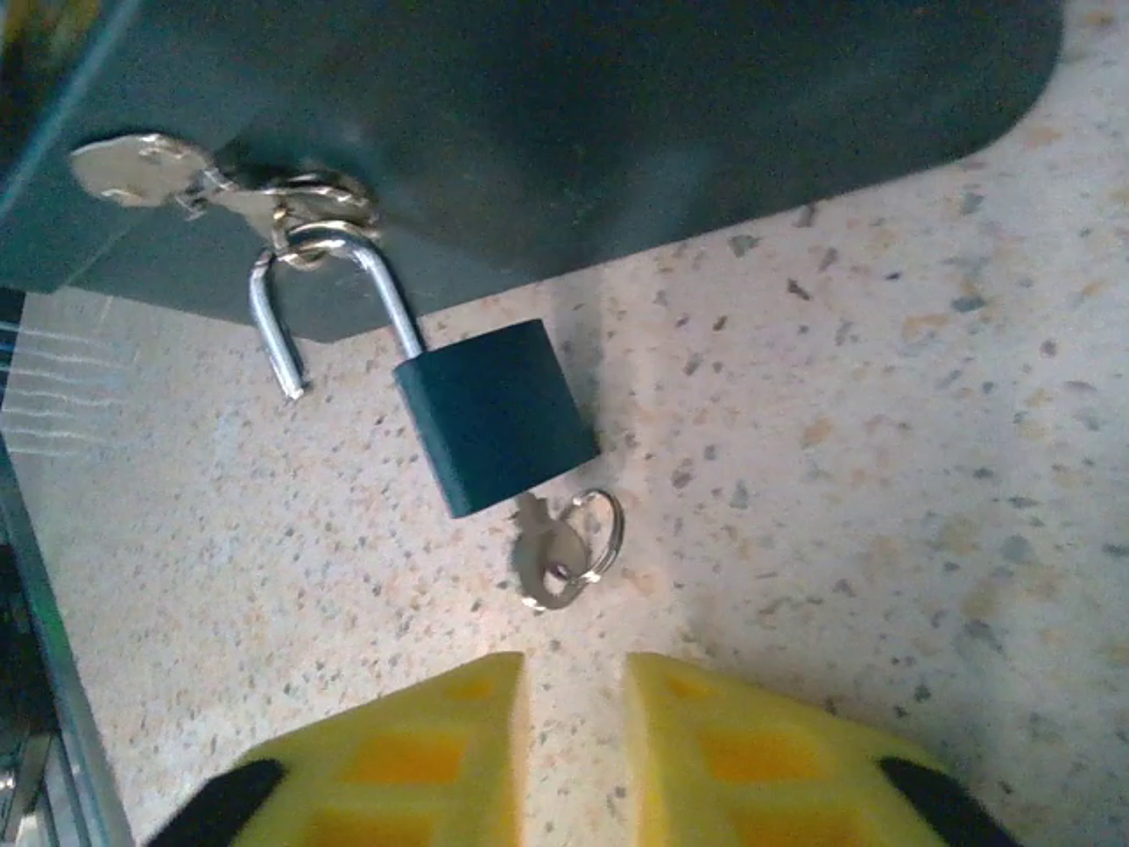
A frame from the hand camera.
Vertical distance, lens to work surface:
0.09 meters
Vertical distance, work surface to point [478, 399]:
0.02 meters
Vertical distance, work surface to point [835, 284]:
0.00 meters
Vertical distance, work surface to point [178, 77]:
0.07 meters
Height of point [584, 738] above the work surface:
0.00 meters
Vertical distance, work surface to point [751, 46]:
0.03 meters
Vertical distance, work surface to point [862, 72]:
0.02 meters
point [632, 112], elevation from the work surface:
0.03 meters
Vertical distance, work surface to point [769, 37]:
0.03 meters
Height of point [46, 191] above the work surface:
0.07 meters
